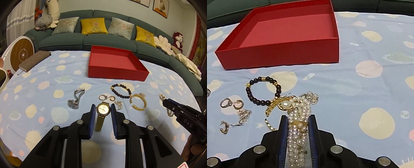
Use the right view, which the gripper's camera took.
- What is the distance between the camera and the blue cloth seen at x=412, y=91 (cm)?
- Depth: 20.8 cm.
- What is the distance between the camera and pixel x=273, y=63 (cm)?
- Depth: 28.1 cm.
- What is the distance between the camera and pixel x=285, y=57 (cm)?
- Depth: 26.9 cm.
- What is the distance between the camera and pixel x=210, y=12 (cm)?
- Depth: 96.3 cm.
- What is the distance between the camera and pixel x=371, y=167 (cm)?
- Depth: 6.6 cm.
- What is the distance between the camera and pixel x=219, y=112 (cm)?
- Depth: 22.4 cm.
